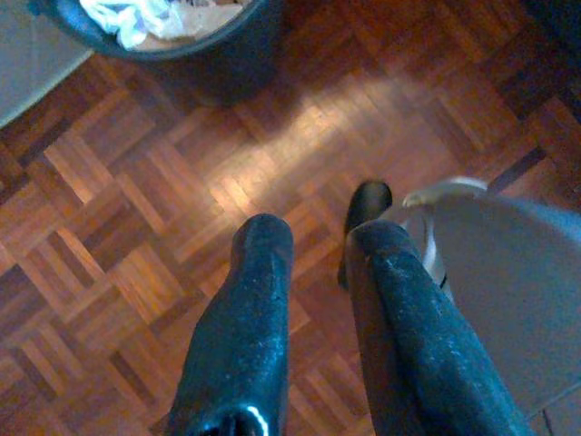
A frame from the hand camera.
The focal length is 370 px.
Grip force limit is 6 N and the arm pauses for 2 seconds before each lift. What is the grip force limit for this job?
6 N

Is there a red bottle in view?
No, there isn't.

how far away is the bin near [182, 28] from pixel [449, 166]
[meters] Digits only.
0.47

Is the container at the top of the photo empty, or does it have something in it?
It has something in it.

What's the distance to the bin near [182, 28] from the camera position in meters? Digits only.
0.48

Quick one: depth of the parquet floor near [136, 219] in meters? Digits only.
0.67

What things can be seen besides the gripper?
Parquet floor, dark bin with crumpled white material, grey panels, dark rounded object

